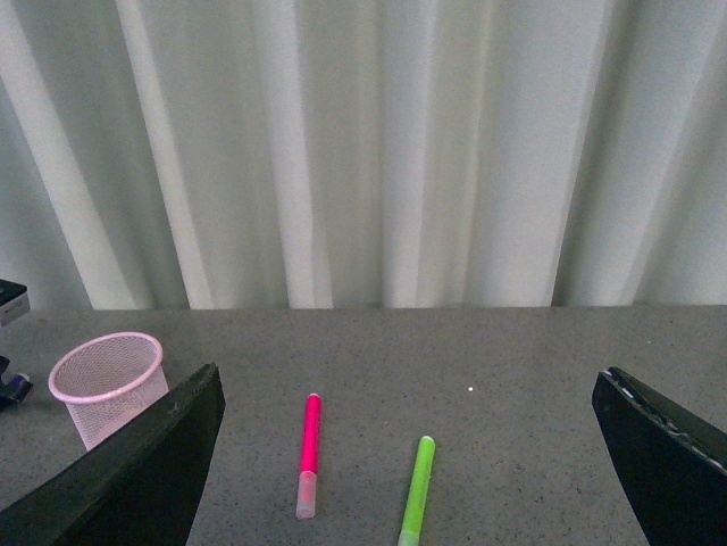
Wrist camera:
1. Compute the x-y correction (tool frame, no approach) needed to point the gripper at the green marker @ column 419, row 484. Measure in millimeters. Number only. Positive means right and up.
[39, -275]
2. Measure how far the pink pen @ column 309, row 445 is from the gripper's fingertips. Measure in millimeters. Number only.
351
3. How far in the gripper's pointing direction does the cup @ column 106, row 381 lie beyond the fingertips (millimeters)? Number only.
239
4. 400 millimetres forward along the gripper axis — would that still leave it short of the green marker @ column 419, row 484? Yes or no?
no
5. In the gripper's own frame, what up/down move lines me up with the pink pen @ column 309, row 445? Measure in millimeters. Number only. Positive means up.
-274
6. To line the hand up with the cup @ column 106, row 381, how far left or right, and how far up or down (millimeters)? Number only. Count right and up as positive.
[-250, -225]
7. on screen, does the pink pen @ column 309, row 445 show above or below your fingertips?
below
